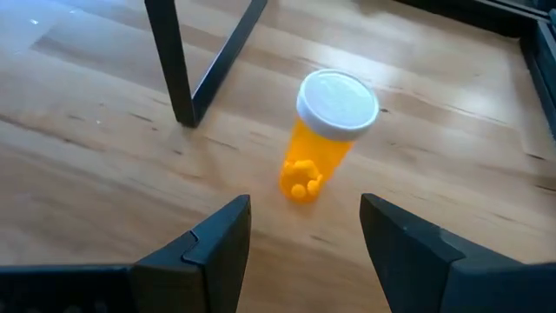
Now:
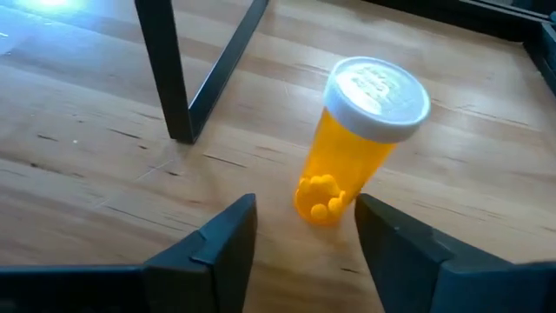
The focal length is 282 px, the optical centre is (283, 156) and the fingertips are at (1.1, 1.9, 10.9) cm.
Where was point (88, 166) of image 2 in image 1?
[109, 143]
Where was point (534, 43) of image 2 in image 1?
[529, 40]
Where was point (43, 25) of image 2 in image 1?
[67, 13]
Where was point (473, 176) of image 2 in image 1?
[440, 166]
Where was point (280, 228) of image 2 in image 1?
[266, 203]
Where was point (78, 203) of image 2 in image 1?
[103, 174]
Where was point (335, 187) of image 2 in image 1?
[315, 171]
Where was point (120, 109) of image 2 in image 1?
[135, 94]
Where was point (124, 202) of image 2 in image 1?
[139, 174]
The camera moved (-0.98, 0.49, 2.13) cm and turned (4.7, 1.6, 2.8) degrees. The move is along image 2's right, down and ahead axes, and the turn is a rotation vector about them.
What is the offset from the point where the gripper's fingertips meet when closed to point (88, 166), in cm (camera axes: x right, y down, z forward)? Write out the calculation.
Same point in image 1: (109, 143)
Lens distortion: small
With the camera's turn undone = (109, 143) rotated by (-4.7, -1.6, -2.8) degrees = (98, 175)
Shift in x = 98 − 88 = 10 px
Pixels from centre = 98 − 283 = -185 px
Depth = (focal length × move right − pixels from centre × move ahead) ÷ shift = (282 × (-0.98) − (-185) × 2.13) ÷ 10 = (-276.36 − (-394.05)) ÷ 10 = 117.69 ÷ 10 = 11.8 cm
Right of the camera = (x − centre x) × depth ÷ focal length = (88 − 283) × 11.8 ÷ 282 = -8.2 cm
Down from the camera = (y − centre y) × depth ÷ focal length = (166 − 156) × 11.8 ÷ 282 = 0.4 cm
From the fingertips = (right, down, depth) − fingertips = (-8.2, 0.4, 11.8) − (1.1, 1.9, 10.9) = (-9.3, -1.5, 0.9) cm
Between the fingers? no
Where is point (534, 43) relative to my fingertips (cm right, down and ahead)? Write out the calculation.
Same point in image 1: (529, 40)
Lens distortion: small
With the camera's turn undone = (529, 40) rotated by (-4.7, -1.6, -2.8) degrees = (503, 58)
Shift in x = 503 − 534 = -31 px
Pixels from centre = 503 − 283 = 220 px
Depth = (focal length × move right − pixels from centre × move ahead) ÷ shift = (282 × (-0.98) − 220 × 2.13) ÷ (-31) = (-276.36 − 468.6) ÷ (-31) = -744.96 ÷ (-31) = 24.0 cm
Right of the camera ≈ 21.6 cm
Down from the camera ≈ -9.7 cm
From the fingertips = (right, down, depth) − fingertips = (21.6, -9.7, 24.0) − (1.1, 1.9, 10.9) = (20.5, -11.6, 13.1) cm
Between the fingers? no
